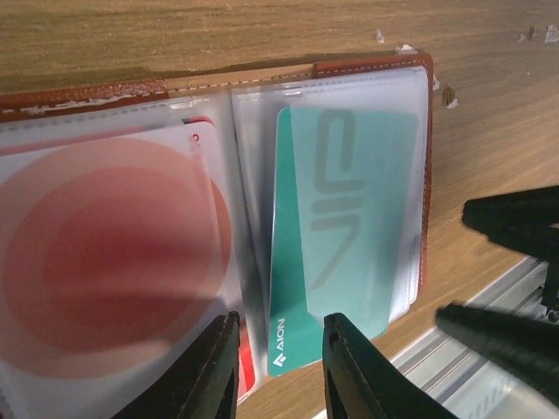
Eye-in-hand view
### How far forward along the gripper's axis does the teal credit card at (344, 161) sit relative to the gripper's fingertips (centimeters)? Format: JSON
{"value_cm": 2.9}

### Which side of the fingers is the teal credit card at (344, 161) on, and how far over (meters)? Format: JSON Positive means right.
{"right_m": 0.019}

